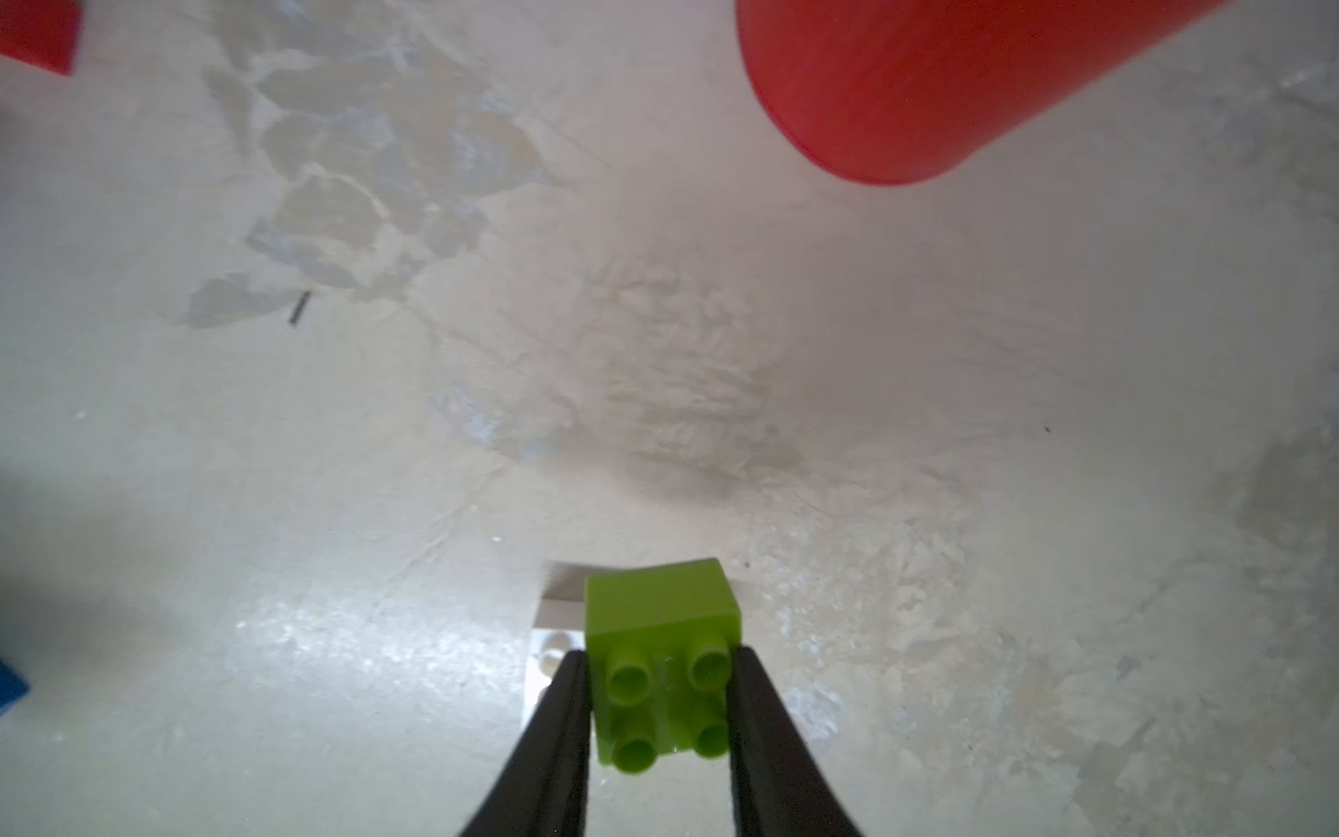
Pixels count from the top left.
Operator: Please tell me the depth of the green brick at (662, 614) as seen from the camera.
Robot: 9.1 cm
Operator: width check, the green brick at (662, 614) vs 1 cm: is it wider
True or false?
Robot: true
